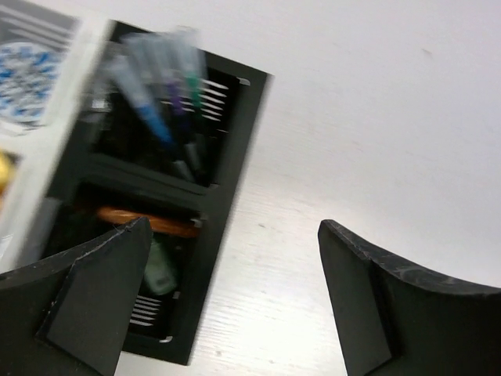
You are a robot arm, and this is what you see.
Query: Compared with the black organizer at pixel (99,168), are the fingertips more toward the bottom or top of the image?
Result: bottom
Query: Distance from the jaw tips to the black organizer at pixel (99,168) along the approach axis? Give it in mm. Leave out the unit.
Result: 41
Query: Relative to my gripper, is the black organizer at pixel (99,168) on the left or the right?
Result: left
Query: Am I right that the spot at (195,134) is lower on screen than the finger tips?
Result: no
